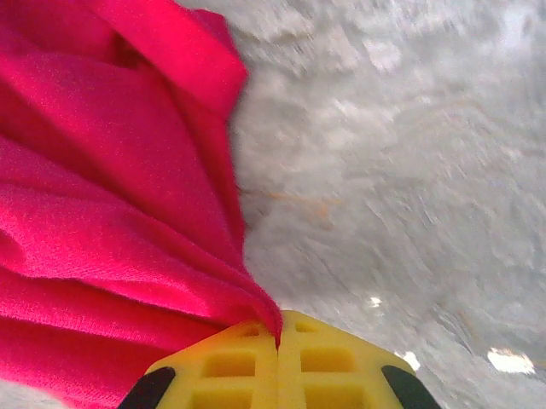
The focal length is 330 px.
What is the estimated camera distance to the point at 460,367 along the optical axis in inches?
5.05

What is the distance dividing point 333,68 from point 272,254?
87 mm

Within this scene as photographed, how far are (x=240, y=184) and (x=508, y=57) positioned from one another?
0.389 feet

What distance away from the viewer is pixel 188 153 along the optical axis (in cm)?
13.7

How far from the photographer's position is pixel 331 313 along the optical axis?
0.144 meters

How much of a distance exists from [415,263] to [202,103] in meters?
0.114

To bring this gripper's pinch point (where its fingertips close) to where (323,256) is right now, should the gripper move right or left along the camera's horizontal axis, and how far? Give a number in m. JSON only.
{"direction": "right", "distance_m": 0.021}

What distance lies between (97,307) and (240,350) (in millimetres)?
53

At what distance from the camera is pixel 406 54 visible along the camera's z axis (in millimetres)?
134

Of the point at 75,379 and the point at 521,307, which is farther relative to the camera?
the point at 521,307

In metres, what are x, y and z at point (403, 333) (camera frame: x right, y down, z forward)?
(0.053, 0.053, 0.135)

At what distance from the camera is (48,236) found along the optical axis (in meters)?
0.086

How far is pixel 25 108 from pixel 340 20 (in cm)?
12.8

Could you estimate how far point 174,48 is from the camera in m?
0.143

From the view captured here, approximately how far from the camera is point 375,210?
0.139 m

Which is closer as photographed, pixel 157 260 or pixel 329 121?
pixel 157 260

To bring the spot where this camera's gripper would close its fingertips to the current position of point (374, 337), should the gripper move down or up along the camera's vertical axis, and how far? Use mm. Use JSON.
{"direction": "down", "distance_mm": 20}

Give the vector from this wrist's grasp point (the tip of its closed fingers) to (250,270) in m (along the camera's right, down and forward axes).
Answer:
(-0.012, -0.004, 0.064)

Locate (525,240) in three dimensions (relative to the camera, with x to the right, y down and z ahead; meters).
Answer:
(0.093, 0.013, 0.121)

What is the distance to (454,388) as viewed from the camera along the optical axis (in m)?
0.129

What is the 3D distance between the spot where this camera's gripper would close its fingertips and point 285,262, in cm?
5.9

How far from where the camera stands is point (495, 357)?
0.408 feet

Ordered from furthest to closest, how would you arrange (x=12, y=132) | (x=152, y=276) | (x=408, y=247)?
1. (x=408, y=247)
2. (x=12, y=132)
3. (x=152, y=276)

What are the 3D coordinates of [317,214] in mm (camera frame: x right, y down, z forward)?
(19, 4, 146)

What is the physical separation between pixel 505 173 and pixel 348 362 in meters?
0.100

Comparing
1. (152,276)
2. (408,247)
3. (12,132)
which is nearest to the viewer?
(152,276)
